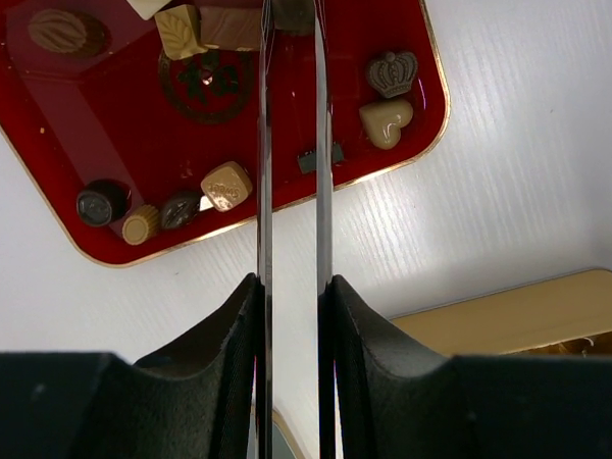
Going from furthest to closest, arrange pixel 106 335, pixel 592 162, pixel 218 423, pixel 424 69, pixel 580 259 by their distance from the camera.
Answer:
pixel 106 335 > pixel 580 259 > pixel 592 162 > pixel 424 69 > pixel 218 423

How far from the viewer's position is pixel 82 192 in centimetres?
24.1

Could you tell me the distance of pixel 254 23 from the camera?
202 mm

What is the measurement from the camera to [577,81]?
21.7cm

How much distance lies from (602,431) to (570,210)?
0.26m

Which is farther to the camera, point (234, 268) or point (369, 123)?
point (234, 268)

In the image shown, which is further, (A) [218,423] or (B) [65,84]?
(B) [65,84]

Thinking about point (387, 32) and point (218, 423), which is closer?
point (218, 423)

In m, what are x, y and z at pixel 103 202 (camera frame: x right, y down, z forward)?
(-0.123, -0.016, 0.242)

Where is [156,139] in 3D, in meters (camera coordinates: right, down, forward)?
(-0.091, -0.055, 0.243)

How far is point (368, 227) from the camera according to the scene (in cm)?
25.5

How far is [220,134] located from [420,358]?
0.20 meters

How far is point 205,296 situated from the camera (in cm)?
28.1

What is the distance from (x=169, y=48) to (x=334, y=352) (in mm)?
180

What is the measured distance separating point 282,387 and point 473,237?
0.585 ft

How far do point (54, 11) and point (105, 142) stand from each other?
7.1cm

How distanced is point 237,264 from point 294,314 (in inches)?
2.12

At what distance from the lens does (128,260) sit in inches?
9.93

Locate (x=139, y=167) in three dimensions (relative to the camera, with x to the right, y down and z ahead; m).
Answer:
(-0.105, -0.039, 0.250)

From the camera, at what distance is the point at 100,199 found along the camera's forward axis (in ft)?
0.79

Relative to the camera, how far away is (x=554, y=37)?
0.689 feet

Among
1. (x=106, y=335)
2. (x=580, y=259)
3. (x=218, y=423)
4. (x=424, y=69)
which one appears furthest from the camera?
(x=106, y=335)

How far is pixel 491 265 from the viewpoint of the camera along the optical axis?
10.19 inches
